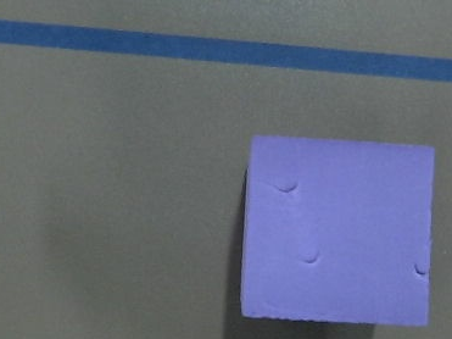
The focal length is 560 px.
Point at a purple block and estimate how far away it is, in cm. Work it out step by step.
Position in the image: (335, 245)
Endpoints: (245, 225), (429, 236)
Apparent size = sqrt((429 - 245)^2 + (236 - 225)^2) = 184 px
True size: about 6.1 cm
Depth = focal length * true size / apparent size = 560 * 6.1 / 184 = 18.6 cm
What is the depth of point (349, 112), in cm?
24.6
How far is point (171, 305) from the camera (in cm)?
24.3
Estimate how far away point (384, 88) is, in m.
0.246
